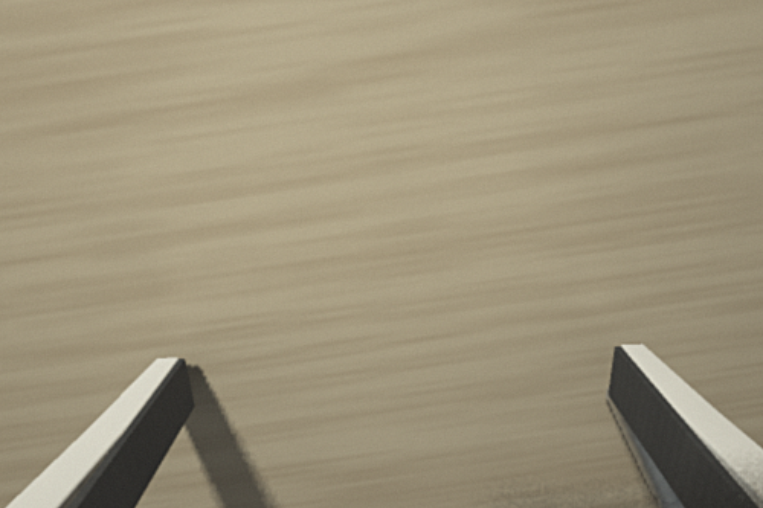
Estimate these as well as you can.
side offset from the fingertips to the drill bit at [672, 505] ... Right 0.06 meters.
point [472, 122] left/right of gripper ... Right.
